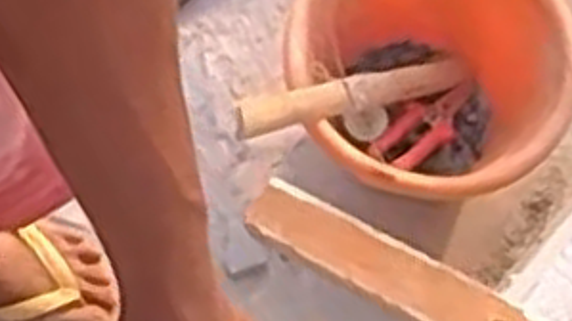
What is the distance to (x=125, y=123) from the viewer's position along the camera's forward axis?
41.1 cm

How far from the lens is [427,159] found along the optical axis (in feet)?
4.08

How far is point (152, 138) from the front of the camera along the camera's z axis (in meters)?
0.42

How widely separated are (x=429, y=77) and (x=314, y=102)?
0.17 metres

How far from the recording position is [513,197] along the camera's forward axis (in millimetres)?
1277

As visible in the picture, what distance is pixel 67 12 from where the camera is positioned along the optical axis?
0.39 meters

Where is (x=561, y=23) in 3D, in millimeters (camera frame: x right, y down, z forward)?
(242, -120, 1144)

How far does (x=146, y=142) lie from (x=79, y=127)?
0.073 ft

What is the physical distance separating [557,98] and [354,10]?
23.5cm

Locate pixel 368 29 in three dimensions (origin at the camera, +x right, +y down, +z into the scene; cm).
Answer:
(8.3, -13.3, 131.1)

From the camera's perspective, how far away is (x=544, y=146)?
1152 millimetres

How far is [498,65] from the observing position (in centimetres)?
118.4

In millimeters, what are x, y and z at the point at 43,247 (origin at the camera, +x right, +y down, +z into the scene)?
(-228, 82, 1206)

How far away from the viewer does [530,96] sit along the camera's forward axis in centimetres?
115.5

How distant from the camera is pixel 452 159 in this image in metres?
1.27
